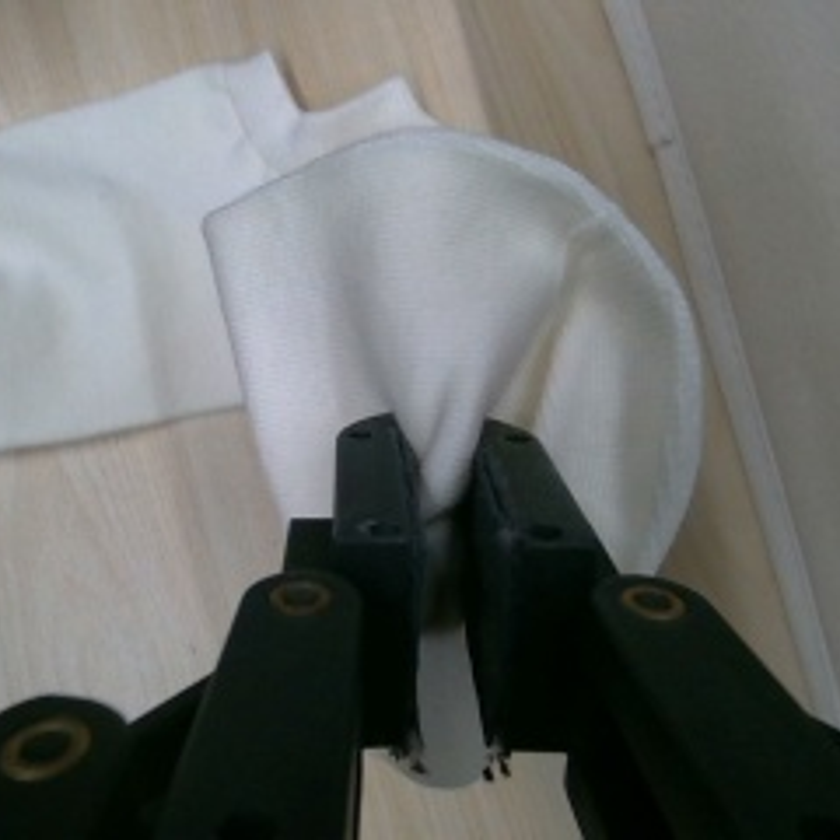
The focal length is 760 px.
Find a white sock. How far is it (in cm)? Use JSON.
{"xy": [43, 330], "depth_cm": 18.9}
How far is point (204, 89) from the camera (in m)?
0.194
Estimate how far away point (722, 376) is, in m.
0.191
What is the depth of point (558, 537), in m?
0.077
